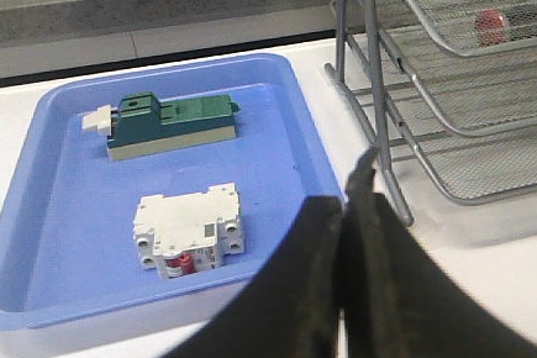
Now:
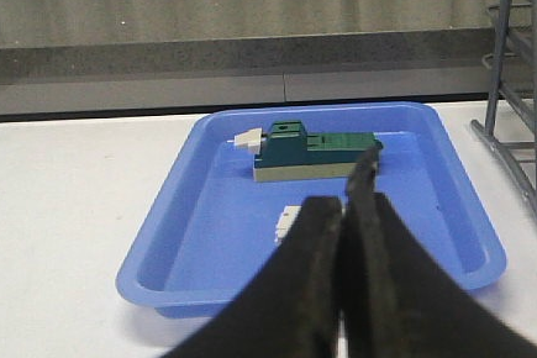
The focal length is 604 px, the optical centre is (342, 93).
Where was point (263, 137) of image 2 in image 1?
[113, 114]
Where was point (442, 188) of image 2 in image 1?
[297, 147]
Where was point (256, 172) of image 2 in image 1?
[110, 151]
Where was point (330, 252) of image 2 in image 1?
on the gripper
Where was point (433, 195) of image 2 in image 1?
[290, 154]
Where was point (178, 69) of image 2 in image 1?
[10, 38]
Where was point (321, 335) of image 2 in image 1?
on the gripper
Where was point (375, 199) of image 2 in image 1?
on the gripper
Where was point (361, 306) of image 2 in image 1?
on the gripper
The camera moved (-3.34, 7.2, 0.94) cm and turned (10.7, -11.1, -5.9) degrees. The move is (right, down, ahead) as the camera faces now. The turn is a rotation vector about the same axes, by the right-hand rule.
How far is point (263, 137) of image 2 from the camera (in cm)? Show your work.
In image 1: (113, 114)
Lens distortion: small
With the camera's turn undone = (113, 114) rotated by (-10.7, 11.1, 5.9) degrees = (229, 208)
Shift in y = 208 - 137 = 71 px
Pixels from centre = 208 - 93 = 115 px
Depth = (focal length × move down - pixels from centre × move ahead) / shift = (604 × 7.2 - 115 × 0.94) / 71 = (4348.8 - 108.1) / 71 = 4240.7 / 71 = 59.7 cm
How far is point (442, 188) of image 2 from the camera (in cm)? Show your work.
In image 1: (297, 147)
Lens distortion: small
With the camera's turn undone = (297, 147) rotated by (-10.7, 11.1, 5.9) degrees = (404, 266)
Shift in y = 266 - 188 = 78 px
Pixels from centre = 266 - 93 = 173 px
Depth = (focal length × move down - pixels from centre × move ahead) / shift = (604 × 7.2 - 173 × 0.94) / 78 = (4348.8 - 162.62) / 78 = 4186.18 / 78 = 53.7 cm
